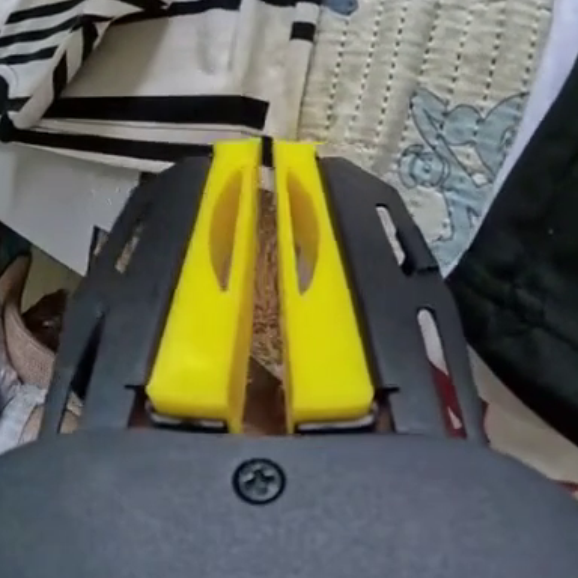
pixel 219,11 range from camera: 177 millimeters
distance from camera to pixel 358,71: 168 millimeters
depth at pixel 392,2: 154 millimeters
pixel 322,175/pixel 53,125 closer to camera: pixel 322,175
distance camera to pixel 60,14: 215 millimeters
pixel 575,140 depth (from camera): 106 millimeters
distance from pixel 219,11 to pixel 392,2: 87 millimeters
